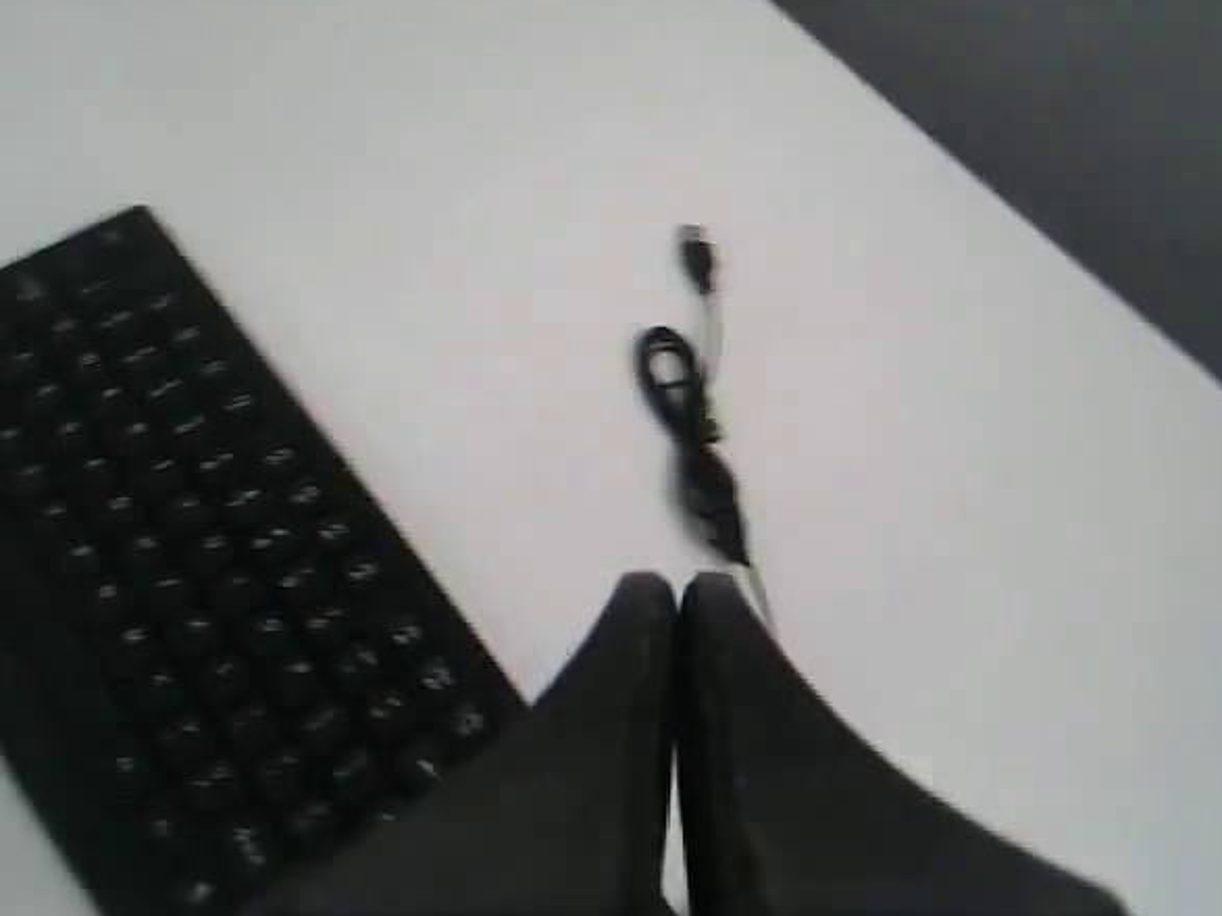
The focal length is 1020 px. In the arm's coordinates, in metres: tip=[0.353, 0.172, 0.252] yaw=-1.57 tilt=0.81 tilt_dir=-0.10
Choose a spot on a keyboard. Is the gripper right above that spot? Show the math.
Keyboard: pixel (242, 675)
Where the gripper would land: (567, 843)
Error right in the image ≈ -0.113 m
Error up in the image ≈ 0.050 m
Image right, in the arm's axes = (cos(yaw), sin(yaw)) = (cos(-1.57), sin(-1.57)) = (0.001, -1.000)
Image up, in the arm's axes = (-sin(yaw), cos(yaw)) = (1.000, 0.001)
Move = error right * image right + error up * image up = -0.113 * (0.001, -1.000) + 0.050 * (1.000, 0.001) = (0.050, 0.113) m
Target = tip + move = (0.353, 0.172) + (0.050, 0.113) = (0.403, 0.285) m
Length of the move = sqrt(0.050^2 + 0.113^2) = 0.124 m
Lined up (within 0.02 m)? 0.124 >= 0.02, so no
